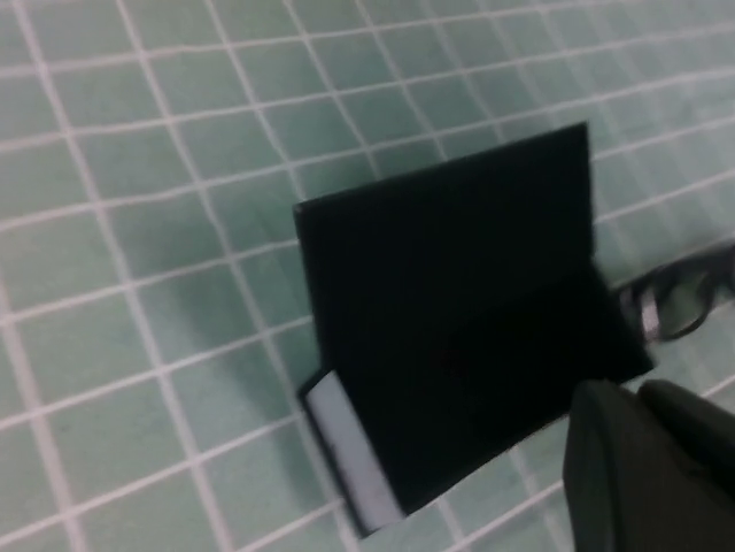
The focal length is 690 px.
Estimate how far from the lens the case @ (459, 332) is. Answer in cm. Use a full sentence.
Measured from the camera, the case @ (459, 332) is 30.5cm away.

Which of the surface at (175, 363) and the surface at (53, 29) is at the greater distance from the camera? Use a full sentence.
Of the surface at (175, 363) and the surface at (53, 29), the one sitting further away is the surface at (53, 29).

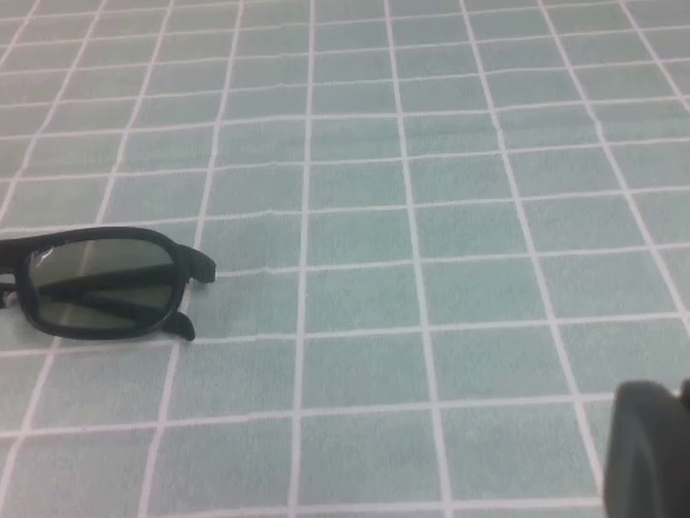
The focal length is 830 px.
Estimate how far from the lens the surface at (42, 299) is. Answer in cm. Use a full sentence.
Measured from the camera, the surface at (42, 299) is 37.2cm away.

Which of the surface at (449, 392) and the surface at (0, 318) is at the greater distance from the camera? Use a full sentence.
Of the surface at (449, 392) and the surface at (0, 318), the one sitting further away is the surface at (0, 318).

